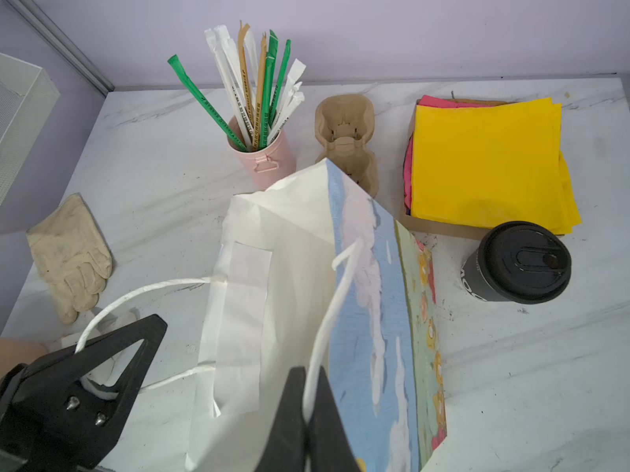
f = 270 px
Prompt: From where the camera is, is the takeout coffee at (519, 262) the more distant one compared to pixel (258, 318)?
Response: Yes

